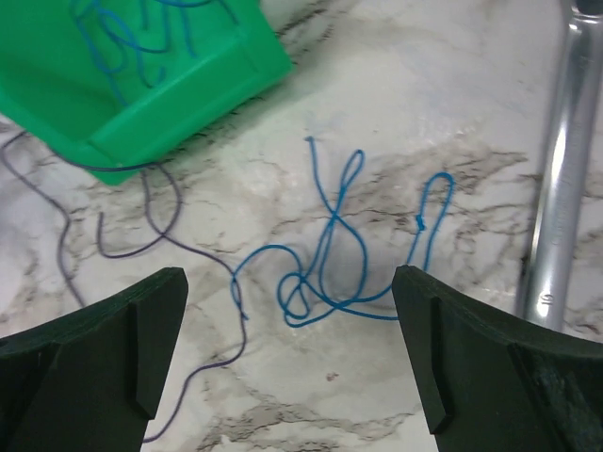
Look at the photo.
Query: Distance between the spot at pixel (58, 91) and the spot at pixel (332, 99) please
In millimetres, please.
Result: The distance is about 141 mm.
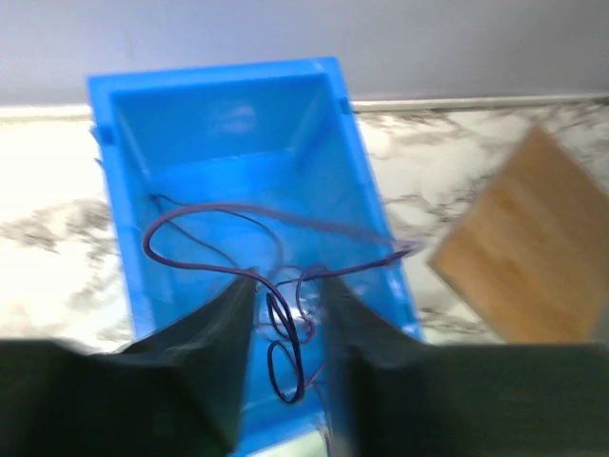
Query: Distance between the spot at pixel (225, 267) and the spot at pixel (456, 214) please
In millimetres, please.
Result: The distance is about 233 mm.
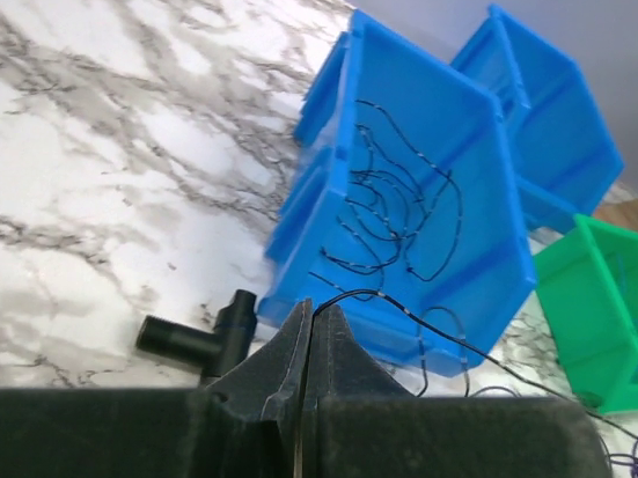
Query: Distance between the spot at pixel (11, 161) and the spot at pixel (547, 337) please
In millimetres, please.
Result: The distance is about 467 mm.
